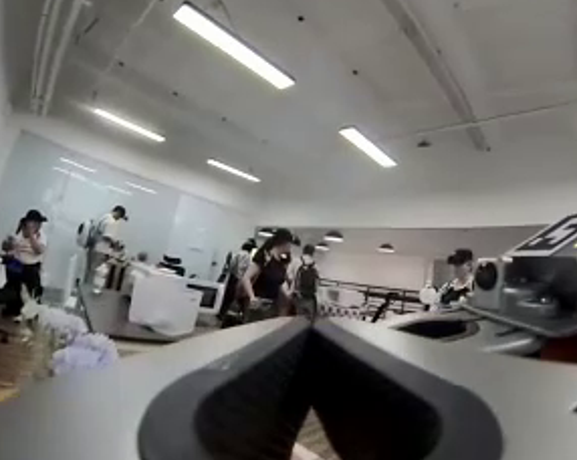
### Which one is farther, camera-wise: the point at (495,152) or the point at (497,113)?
The point at (495,152)

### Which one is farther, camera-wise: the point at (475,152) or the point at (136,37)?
The point at (475,152)

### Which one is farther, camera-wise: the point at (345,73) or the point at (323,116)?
The point at (323,116)

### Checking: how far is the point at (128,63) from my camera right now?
9.9 ft

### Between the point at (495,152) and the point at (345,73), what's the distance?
7.5 ft

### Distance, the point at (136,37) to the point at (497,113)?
13.2 ft

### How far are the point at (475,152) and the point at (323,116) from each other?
6.8 ft

